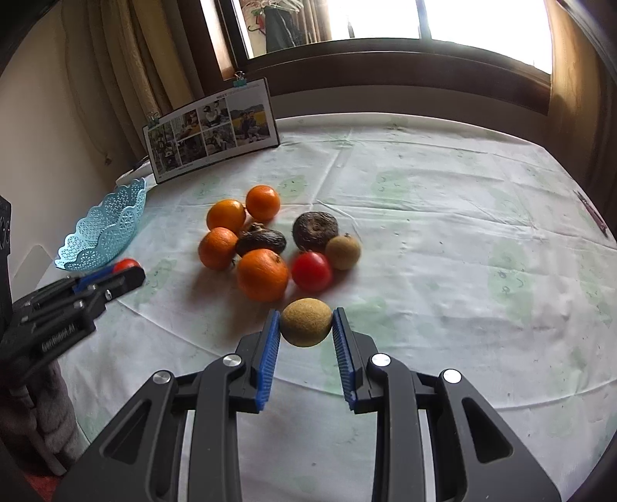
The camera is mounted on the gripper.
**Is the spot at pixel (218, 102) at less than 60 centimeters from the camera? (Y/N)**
Y

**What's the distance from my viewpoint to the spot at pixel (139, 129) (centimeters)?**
71.2 centimeters

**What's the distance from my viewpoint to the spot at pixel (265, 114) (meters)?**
0.381 meters

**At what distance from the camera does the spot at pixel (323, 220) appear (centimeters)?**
19.5 centimeters

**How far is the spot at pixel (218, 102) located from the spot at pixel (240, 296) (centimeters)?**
39.1 centimeters

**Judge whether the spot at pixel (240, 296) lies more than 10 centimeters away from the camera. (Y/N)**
Y

